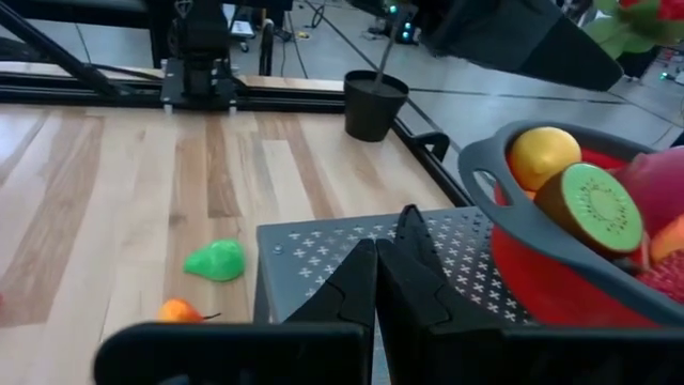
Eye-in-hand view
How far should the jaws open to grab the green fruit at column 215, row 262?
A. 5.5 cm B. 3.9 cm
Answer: B. 3.9 cm
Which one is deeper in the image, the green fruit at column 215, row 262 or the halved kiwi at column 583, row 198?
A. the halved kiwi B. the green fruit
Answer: B. the green fruit
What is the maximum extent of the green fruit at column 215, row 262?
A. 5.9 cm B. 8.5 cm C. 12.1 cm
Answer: A. 5.9 cm
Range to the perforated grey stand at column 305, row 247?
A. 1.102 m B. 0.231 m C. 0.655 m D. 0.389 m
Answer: B. 0.231 m
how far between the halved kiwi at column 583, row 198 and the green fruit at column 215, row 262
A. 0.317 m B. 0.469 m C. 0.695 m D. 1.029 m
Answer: A. 0.317 m
